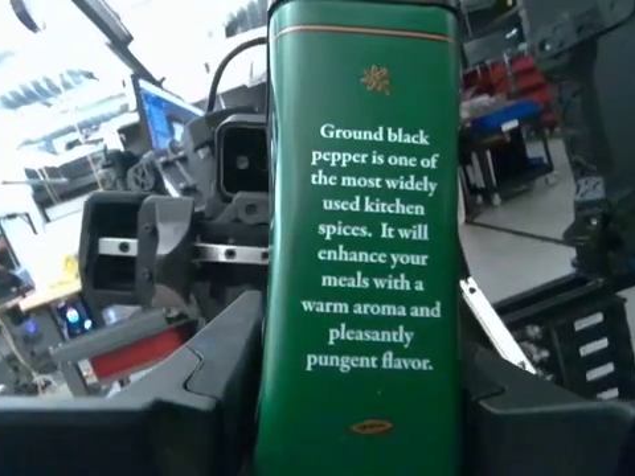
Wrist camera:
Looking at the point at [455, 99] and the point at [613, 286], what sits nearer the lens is the point at [455, 99].
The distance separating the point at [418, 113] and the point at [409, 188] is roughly 11 millimetres.
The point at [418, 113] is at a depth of 65 millimetres.
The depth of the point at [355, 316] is 62 millimetres.
